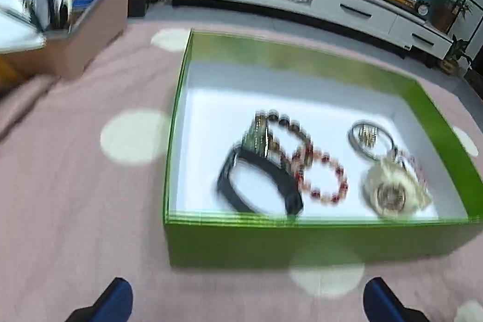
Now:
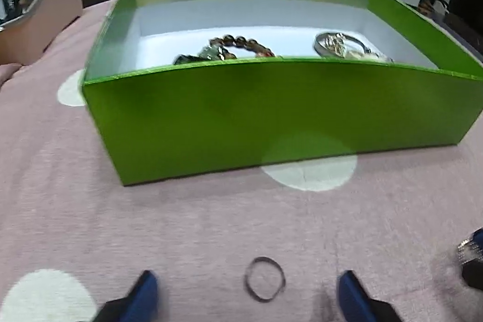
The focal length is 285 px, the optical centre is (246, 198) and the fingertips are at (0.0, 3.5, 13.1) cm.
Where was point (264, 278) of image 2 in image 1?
out of view
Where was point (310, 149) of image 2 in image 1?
[330, 262]
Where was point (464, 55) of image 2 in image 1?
[477, 183]
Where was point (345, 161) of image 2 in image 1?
[354, 269]
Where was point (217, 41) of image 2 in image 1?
[263, 118]
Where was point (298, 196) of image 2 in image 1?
[313, 300]
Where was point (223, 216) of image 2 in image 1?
[253, 311]
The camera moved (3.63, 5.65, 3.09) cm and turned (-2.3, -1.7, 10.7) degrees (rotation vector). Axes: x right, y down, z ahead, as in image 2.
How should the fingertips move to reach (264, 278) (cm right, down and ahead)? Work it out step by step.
In image 1: out of view, so can't triangulate
Estimated depth ~ 13.6 cm
Right of the camera = (x - centre x) * depth / focal length = (264 - 246) * 13.6 / 285 = 0.9 cm
Down from the camera = (y - centre y) * depth / focal length = (278 - 198) * 13.6 / 285 = 3.8 cm
Offset = (right, down, depth) - fingertips = (0.9, 3.8, 13.6) - (0.0, 3.5, 13.1) = (0.9, 0.3, 0.5) cm
Would the fingertips close on that exact spot? yes
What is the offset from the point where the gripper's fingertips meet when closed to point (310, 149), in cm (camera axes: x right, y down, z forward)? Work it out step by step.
In image 1: (330, 262)
Lens distortion: small
With the camera's turn undone = (330, 262) rotated by (2.3, 1.7, -10.7) degrees = (348, 233)
Parallax in y = 233 - 149 = 84 px
Pixels from centre = 233 - 198 = 35 px
Depth = (focal length * move down - pixels from centre * move ahead) / parallax = (285 * 5.65 - 35 * 3.09) / 84 = (1610.25 - 108.15) / 84 = 1502.1 / 84 = 17.9 cm
Right of the camera = (x - centre x) * depth / focal length = (310 - 246) * 17.9 / 285 = 4.0 cm
Down from the camera = (y - centre y) * depth / focal length = (149 - 198) * 17.9 / 285 = -3.1 cm
Offset = (right, down, depth) - fingertips = (4.0, -3.1, 17.9) - (0.0, 3.5, 13.1) = (4.0, -6.6, 4.8) cm
Would the fingertips close on that exact spot? no
